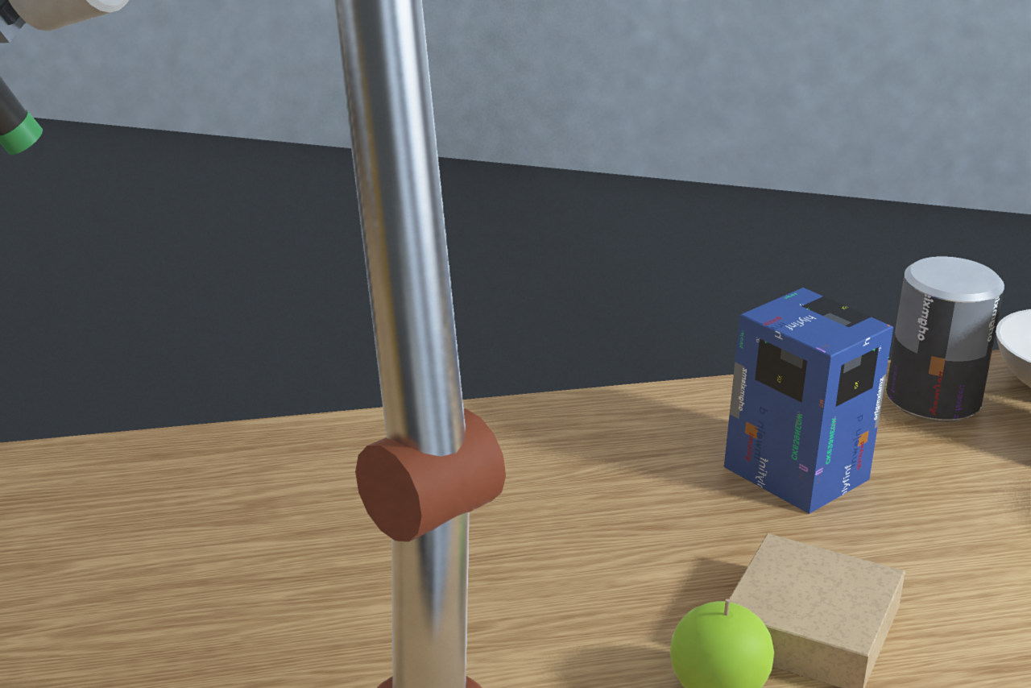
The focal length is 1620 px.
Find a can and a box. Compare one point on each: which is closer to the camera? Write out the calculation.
Can: at (944, 338), depth ≈ 121.0 cm
Box: at (806, 398), depth ≈ 109.6 cm
Depths: 109.6 < 121.0
Closer: box
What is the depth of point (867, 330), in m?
1.103
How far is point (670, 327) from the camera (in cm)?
322.3
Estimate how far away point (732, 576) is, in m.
1.060
